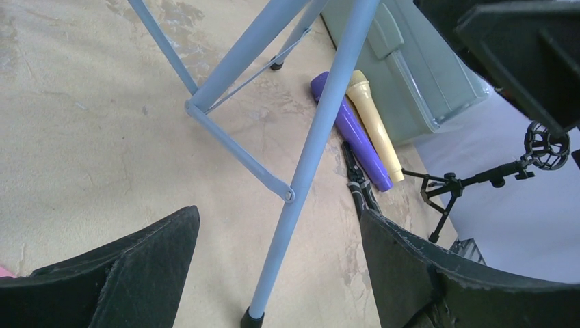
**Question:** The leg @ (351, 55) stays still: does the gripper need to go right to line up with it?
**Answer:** yes

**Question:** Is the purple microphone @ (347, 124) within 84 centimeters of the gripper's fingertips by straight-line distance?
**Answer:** yes

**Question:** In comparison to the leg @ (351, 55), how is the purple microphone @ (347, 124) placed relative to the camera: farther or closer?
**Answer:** farther

